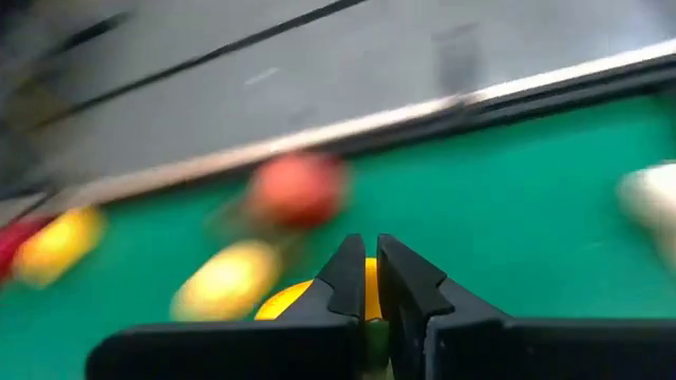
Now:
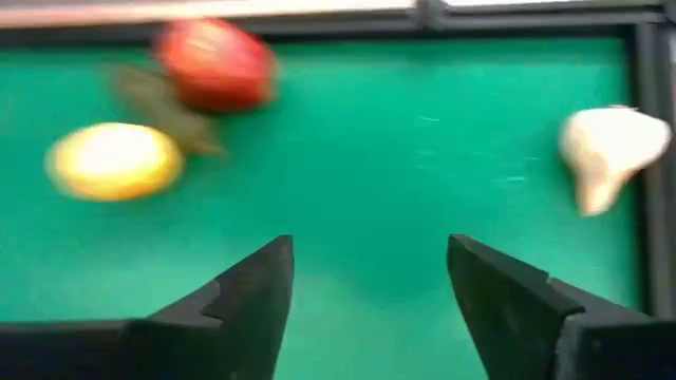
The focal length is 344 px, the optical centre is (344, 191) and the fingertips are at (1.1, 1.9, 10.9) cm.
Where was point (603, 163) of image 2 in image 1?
out of view
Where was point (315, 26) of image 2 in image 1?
[377, 140]
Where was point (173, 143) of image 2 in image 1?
[270, 260]
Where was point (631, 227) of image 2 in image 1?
out of view
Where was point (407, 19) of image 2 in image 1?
[442, 121]
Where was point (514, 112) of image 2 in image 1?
[568, 182]
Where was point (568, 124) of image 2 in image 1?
[627, 186]
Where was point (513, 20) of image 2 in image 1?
[538, 102]
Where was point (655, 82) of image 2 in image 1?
out of view
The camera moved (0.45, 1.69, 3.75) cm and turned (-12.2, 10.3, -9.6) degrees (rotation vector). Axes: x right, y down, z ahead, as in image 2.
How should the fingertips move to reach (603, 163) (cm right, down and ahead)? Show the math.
In image 1: out of view, so can't triangulate
Depth by eye ≈ 20.1 cm
Right of the camera ≈ 15.3 cm
Down from the camera ≈ -1.7 cm
From the fingertips = (right, down, depth) − fingertips = (15.3, -1.7, 20.1) − (1.1, 1.9, 10.9) = (14.2, -3.6, 9.2) cm
Between the fingers? no
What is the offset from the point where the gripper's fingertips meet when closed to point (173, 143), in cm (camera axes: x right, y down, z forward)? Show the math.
In image 1: (270, 260)
Lens distortion: small
With the camera's turn undone = (270, 260) rotated by (12.2, -10.3, 9.6) degrees = (199, 169)
Parallax in x = 199 − 173 = 26 px
Pixels from centre = 199 − 344 = -145 px
Depth = (focal length × move right − pixels from centre × move ahead) / parallax = (344 × 0.45 − (-145) × 3.75) / 26 = (154.8 − (-543.75)) / 26 = 698.55 / 26 = 26.9 cm
Right of the camera = (x − centre x) × depth / focal length = (173 − 344) × 26.9 / 344 = -13.4 cm
Down from the camera = (y − centre y) × depth / focal length = (143 − 191) × 26.9 / 344 = -3.8 cm
From the fingertips = (right, down, depth) − fingertips = (-13.4, -3.8, 26.9) − (1.1, 1.9, 10.9) = (-14.5, -5.7, 16.0) cm
Between the fingers? no
